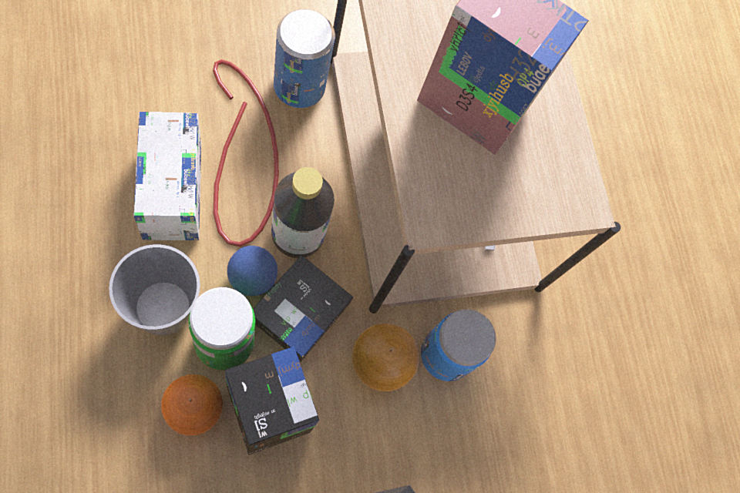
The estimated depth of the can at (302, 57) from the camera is 89.3 centimetres.
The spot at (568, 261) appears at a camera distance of 86.9 centimetres.
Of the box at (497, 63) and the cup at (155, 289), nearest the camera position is the box.
